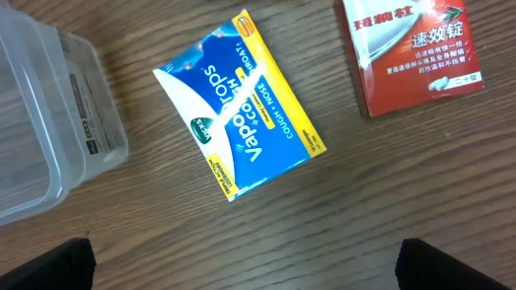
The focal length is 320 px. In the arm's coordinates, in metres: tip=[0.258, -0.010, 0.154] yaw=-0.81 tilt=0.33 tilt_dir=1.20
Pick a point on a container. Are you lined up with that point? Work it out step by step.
Container: pixel (28, 136)
Going straight down, the gripper lands at: (269, 164)
Gap right in the image ≈ -0.224 m
Gap up in the image ≈ 0.011 m
Image right, in the arm's axes = (cos(yaw), sin(yaw)) = (cos(-0.81), sin(-0.81)) = (0.689, -0.724)
Image up, in the arm's axes = (-sin(yaw), cos(yaw)) = (0.724, 0.689)
Move = gap right × image right + gap up × image up = -0.224 × (0.689, -0.724) + 0.011 × (0.724, 0.689) = (-0.146, 0.170) m
Goal = tip + move = (0.258, -0.010) + (-0.146, 0.170) = (0.112, 0.160) m
Distance to move = √((-0.146)² + 0.170²) = 0.224 m
Lined up (within 0.02 m)? 0.224 ≥ 0.02, so no
